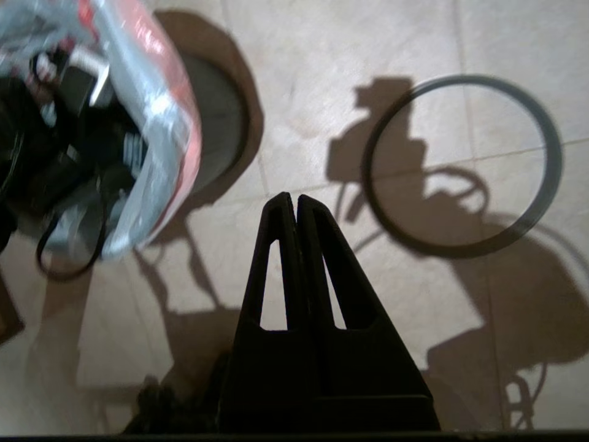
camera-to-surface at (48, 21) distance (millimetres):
347
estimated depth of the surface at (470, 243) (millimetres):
603
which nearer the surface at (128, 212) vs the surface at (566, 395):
surface at (128, 212)
